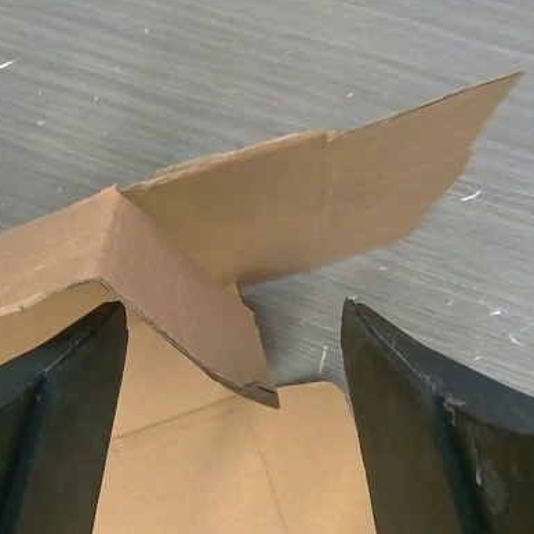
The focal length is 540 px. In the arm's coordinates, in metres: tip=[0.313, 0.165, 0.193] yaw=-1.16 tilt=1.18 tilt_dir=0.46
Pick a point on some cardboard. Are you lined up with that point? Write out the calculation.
Cardboard: at (221, 480)
Where the gripper would land, going straight down: (263, 367)
Gap right in the image ≈ -0.025 m
Gap up in the image ≈ -0.062 m
Image right, in the arm's axes = (cos(yaw), sin(yaw)) = (cos(-1.16), sin(-1.16)) = (0.399, -0.917)
Image up, in the arm's axes = (-sin(yaw), cos(yaw)) = (0.917, 0.399)
Move = gap right · image right + gap up · image up = -0.025 · (0.399, -0.917) + (-0.062) · (0.917, 0.399) = (-0.067, -0.002) m
Target = tip + move = (0.313, 0.165) + (-0.067, -0.002) = (0.246, 0.163) m
Distance to move = √((-0.067)² + (-0.002)²) = 0.067 m
Lined up (within 0.02 m)? 0.067 ≥ 0.02, so no
